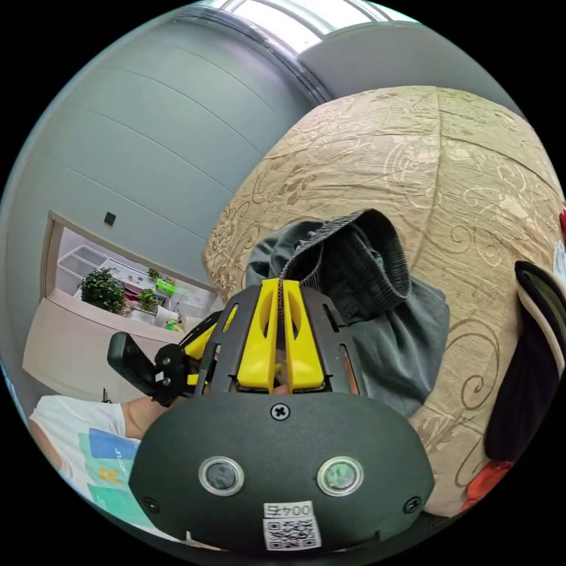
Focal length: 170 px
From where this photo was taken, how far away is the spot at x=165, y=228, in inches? 60.2in
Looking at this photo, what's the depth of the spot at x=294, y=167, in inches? 30.3in
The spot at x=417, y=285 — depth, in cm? 25.9cm
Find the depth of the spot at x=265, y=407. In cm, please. 4.7cm
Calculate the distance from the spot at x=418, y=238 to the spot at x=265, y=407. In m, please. 0.427m
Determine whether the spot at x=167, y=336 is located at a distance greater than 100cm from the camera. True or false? true
